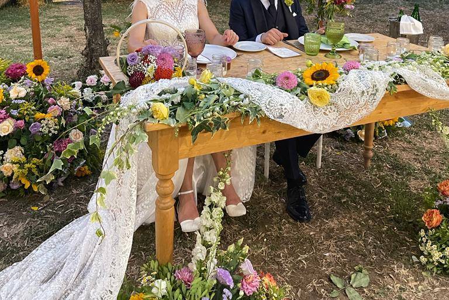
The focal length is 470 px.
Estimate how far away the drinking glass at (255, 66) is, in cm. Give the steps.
Endpoints: (250, 59), (250, 76)
Real span ≈ 7.6 cm
Span in pixels = 76 - 59 = 17 px
Distance = focal length * real span / span in pixels = 470 * 7.6 / 17 = 210.1 cm
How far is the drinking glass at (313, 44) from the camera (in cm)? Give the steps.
Endpoints: (312, 32), (312, 55)
Real span ≈ 12.4 cm
Span in pixels = 55 - 32 = 23 px
Distance = focal length * real span / span in pixels = 470 * 12.4 / 23 = 253.4 cm
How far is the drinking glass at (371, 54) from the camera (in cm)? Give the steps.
Endpoints: (363, 54), (378, 54)
Real span ≈ 7.5 cm
Span in pixels = 378 - 363 = 15 px
Distance = focal length * real span / span in pixels = 470 * 7.5 / 15 = 235.0 cm
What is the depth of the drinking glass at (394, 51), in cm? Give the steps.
Endpoints: (391, 41), (391, 58)
Real span ≈ 8.9 cm
Span in pixels = 58 - 41 = 17 px
Distance = focal length * real span / span in pixels = 470 * 8.9 / 17 = 246.1 cm
